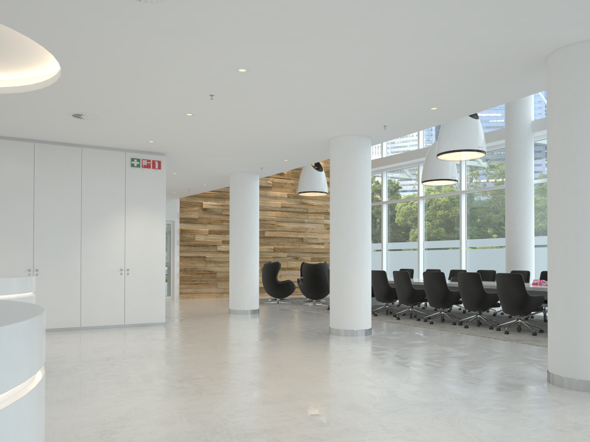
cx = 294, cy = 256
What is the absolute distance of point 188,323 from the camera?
951 centimetres

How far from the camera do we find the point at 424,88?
227 inches

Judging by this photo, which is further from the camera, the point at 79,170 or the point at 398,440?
the point at 79,170

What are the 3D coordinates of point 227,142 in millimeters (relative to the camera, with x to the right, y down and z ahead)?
(-1100, -1869, 8372)

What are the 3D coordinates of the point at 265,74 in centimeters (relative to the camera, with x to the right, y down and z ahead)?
(-30, -190, 534)

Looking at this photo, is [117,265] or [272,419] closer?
[272,419]

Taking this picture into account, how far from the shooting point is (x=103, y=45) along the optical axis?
4628 mm

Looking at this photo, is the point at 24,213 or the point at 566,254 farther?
the point at 24,213

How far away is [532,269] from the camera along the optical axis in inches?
486

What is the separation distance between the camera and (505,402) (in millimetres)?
4155

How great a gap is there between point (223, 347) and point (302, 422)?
3.34 metres

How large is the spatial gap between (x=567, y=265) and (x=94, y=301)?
23.3 ft

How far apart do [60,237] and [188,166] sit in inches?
121

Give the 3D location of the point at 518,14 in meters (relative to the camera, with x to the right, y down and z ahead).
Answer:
(1.77, -1.92, 4.05)

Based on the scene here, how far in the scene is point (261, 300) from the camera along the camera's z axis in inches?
595

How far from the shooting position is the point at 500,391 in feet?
14.7

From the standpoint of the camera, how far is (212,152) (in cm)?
912

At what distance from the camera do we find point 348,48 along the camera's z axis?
4.68 metres

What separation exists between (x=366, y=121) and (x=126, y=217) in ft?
14.6

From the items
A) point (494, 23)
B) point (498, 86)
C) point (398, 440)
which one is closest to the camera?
point (398, 440)

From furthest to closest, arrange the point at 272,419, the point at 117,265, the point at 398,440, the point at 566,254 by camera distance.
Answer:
1. the point at 117,265
2. the point at 566,254
3. the point at 272,419
4. the point at 398,440

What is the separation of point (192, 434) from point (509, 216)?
11.1m

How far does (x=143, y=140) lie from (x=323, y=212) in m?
10.6
